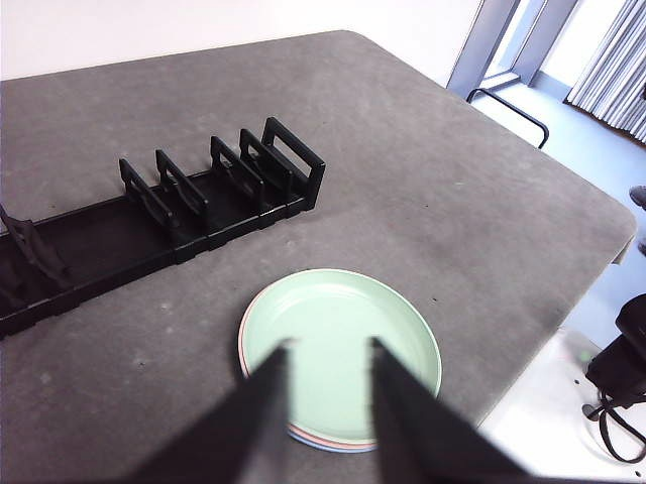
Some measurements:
Question: Find the depth of the grey table seen at <475, 211>. Use a full sentence.
Answer: From the lens, the grey table seen at <475, 211> is about 743 millimetres away.

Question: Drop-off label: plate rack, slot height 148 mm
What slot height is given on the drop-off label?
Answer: The label gives a slot height of 148 mm.

Question: distance between the grey table seen at <475, 211> and pixel <203, 115>? Use a full sentence.
Answer: The grey table seen at <475, 211> and pixel <203, 115> sit about 468 millimetres from each other.

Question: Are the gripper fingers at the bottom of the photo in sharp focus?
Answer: No, they look very blurry while the table behind them is much clearer.

Question: What depth would a depth sensor at the camera report for pixel <203, 115>? Use a full sentence.
Answer: The estimated depth of pixel <203, 115> from the camera is 746 millimetres.

Question: how far pixel <464, 468> from pixel <315, 369>
Use a full sentence.
Answer: Going straight from pixel <464, 468> to pixel <315, 369> covers 415 millimetres.

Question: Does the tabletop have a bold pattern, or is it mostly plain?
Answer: mostly plain

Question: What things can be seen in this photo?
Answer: A table with a black slotted rack and a stack of round plates on it, blurry gripper fingers, and some black equipment at the right edge.

